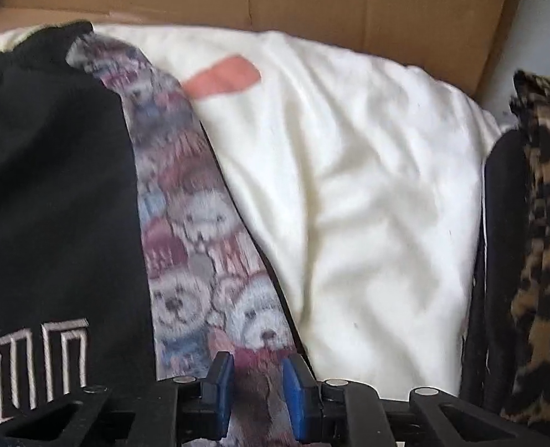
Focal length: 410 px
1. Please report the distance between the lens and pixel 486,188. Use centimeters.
~23.1 centimeters
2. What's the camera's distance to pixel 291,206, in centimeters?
~22.5 centimeters
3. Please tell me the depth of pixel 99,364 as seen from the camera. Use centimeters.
~16.5 centimeters
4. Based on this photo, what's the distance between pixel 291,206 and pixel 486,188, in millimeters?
~122 millimeters
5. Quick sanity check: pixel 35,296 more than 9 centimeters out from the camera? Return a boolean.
true
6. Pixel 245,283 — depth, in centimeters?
~19.1 centimeters
